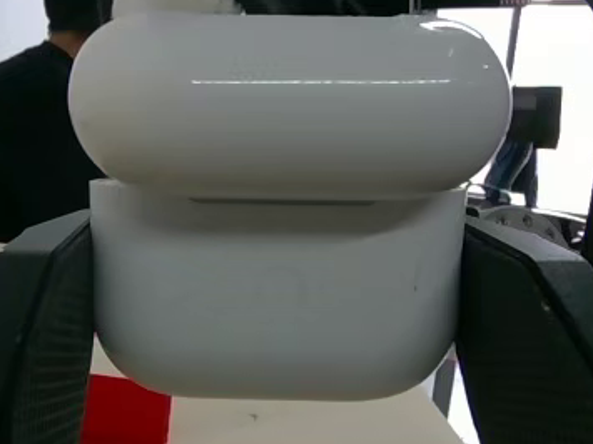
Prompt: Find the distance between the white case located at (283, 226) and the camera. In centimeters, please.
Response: 8.4 cm

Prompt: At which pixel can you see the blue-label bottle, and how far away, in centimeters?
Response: Not found

